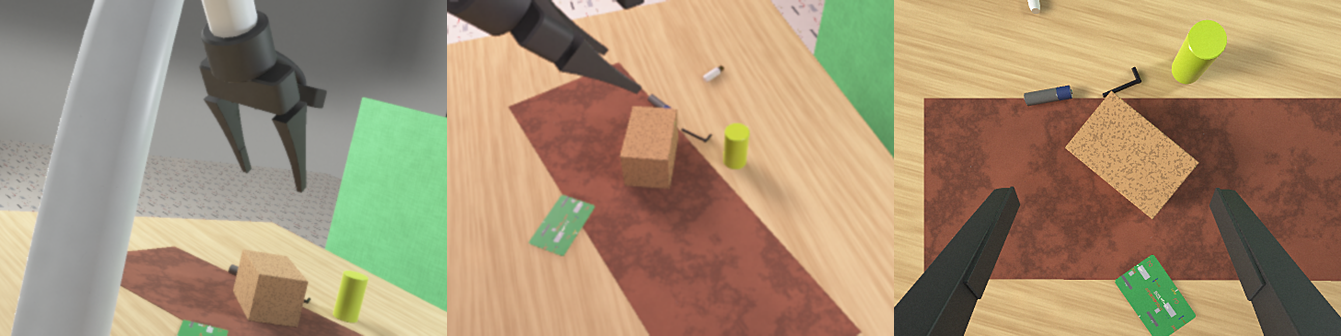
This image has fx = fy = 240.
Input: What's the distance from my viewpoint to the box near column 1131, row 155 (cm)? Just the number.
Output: 20.6
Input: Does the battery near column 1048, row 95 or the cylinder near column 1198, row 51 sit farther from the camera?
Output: battery
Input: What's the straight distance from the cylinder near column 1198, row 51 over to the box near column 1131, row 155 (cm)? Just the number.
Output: 10.8
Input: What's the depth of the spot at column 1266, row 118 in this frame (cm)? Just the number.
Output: 26.9
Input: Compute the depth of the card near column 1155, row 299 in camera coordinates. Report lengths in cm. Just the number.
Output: 26.6
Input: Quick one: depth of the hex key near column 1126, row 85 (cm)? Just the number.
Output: 26.4
